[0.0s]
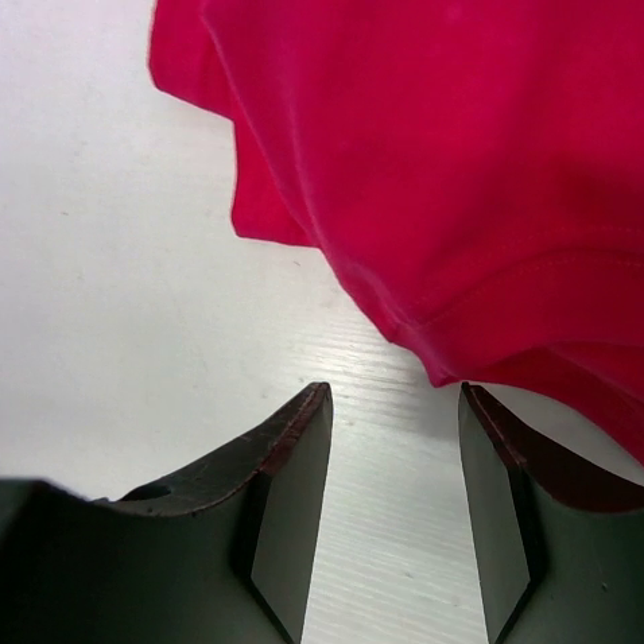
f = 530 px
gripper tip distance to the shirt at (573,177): 7.4 centimetres
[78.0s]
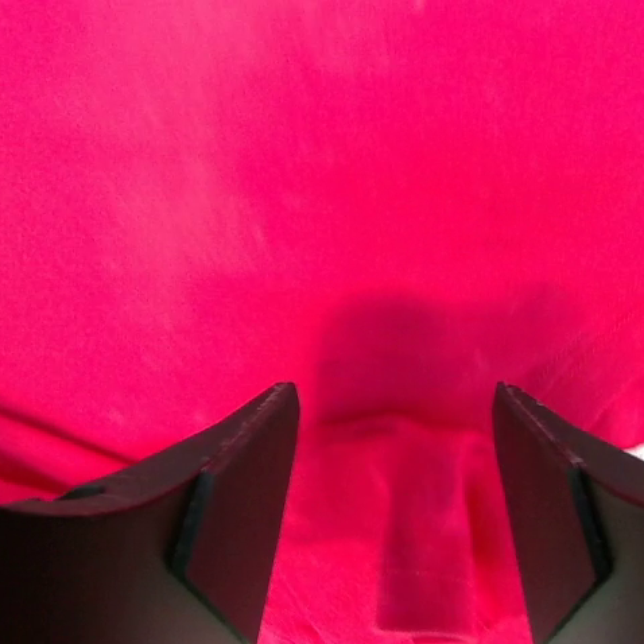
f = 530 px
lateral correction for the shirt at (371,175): 0.7 centimetres to the left
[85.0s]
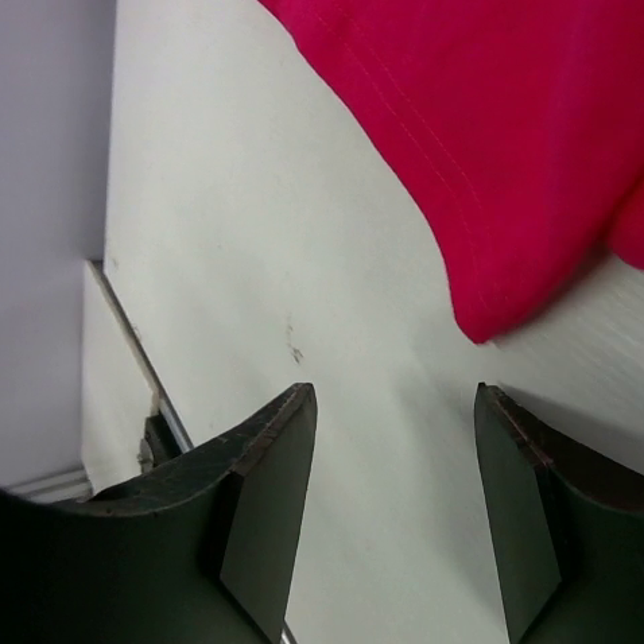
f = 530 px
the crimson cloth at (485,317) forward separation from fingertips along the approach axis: 1.2 centimetres
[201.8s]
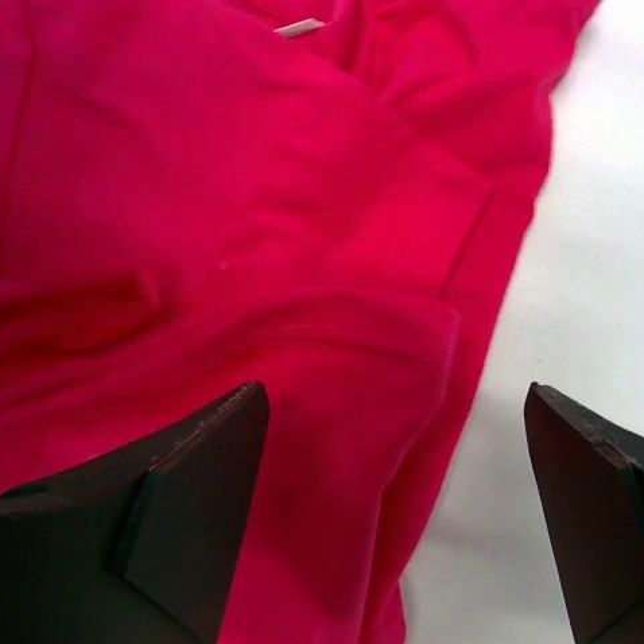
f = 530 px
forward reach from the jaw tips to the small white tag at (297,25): 14.6 centimetres
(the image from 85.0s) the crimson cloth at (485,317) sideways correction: 2.5 centimetres to the right
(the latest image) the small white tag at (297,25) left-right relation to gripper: left
